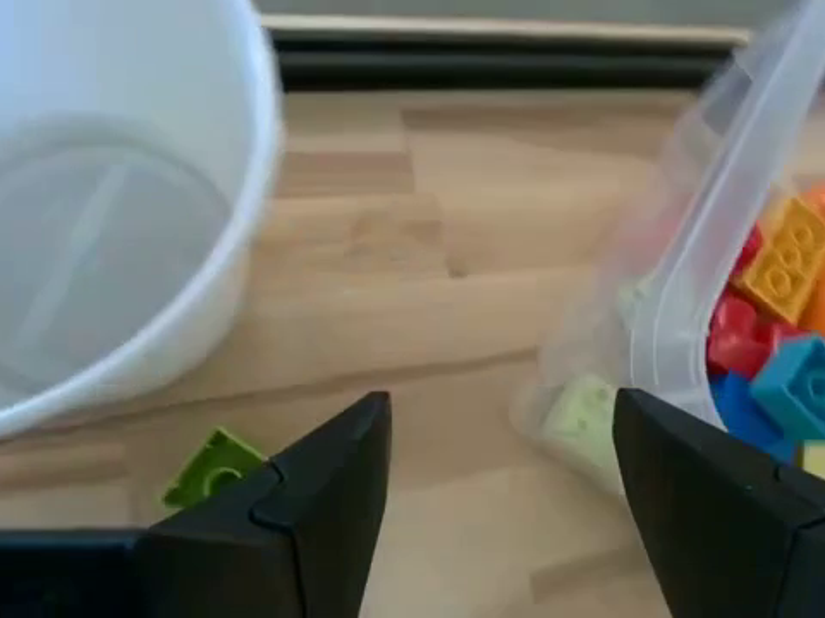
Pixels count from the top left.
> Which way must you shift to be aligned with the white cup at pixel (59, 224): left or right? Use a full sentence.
To bring the tool in line with the white cup at pixel (59, 224), nudge it left.
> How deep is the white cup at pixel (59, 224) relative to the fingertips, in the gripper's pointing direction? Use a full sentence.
The approach depth from the fingertips to the white cup at pixel (59, 224) is about 0.121 m.
